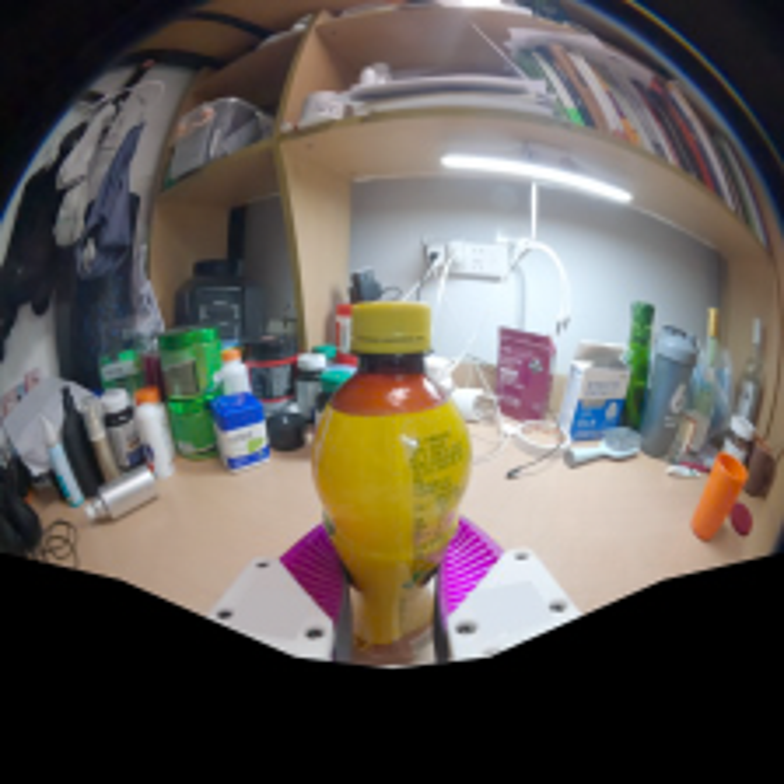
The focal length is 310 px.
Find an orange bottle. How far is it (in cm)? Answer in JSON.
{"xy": [390, 453], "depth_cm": 7.6}
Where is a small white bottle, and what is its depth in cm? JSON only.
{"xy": [152, 414], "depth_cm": 28.9}
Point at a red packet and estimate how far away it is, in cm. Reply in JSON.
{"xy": [526, 362], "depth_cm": 48.6}
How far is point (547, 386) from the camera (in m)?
0.474
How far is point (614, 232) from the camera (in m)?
0.498
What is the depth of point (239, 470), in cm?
34.6
